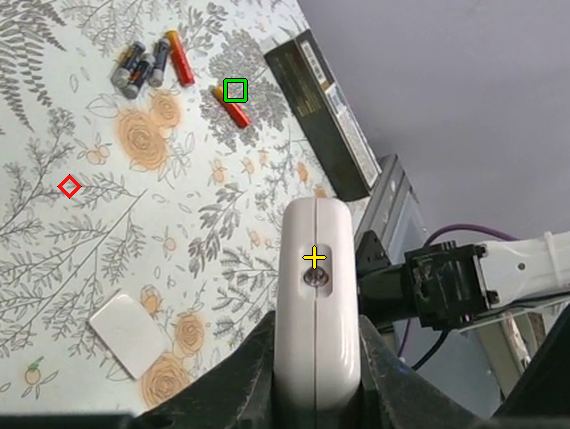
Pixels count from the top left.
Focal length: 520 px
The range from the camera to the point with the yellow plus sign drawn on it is 10.7 cm.
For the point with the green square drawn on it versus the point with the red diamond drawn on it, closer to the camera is the point with the red diamond drawn on it.
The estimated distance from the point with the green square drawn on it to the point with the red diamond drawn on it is 21.7 cm.
